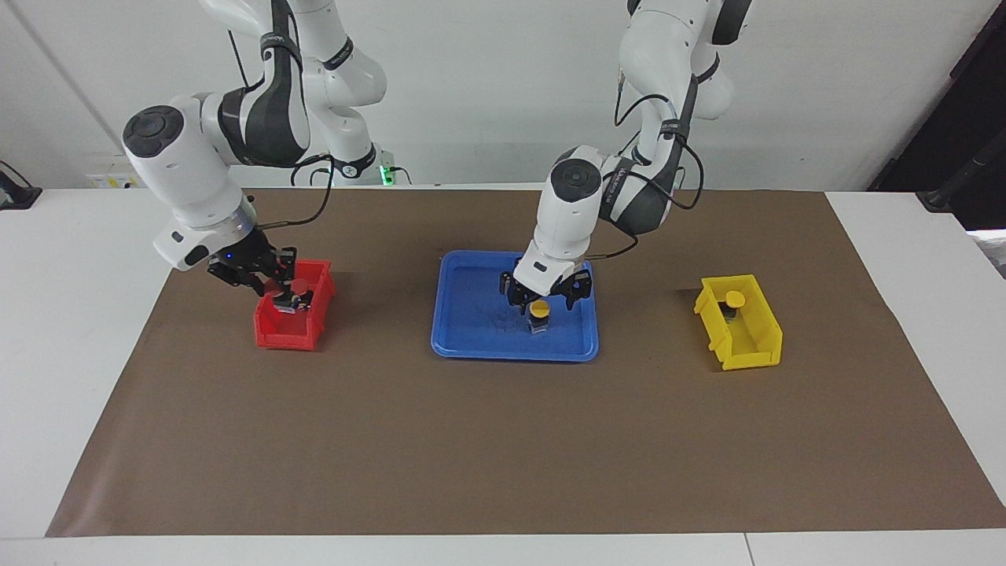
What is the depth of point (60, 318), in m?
0.995
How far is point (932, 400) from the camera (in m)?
0.937
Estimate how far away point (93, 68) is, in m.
1.575
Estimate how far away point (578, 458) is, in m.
0.858
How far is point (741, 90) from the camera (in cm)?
175.8
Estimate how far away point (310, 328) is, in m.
0.942
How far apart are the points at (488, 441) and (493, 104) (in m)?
1.286
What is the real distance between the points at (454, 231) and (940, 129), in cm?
200.5
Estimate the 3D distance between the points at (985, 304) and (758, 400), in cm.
63.7
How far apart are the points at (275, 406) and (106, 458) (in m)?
0.282
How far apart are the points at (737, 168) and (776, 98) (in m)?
0.336
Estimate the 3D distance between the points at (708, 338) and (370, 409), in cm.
68.5
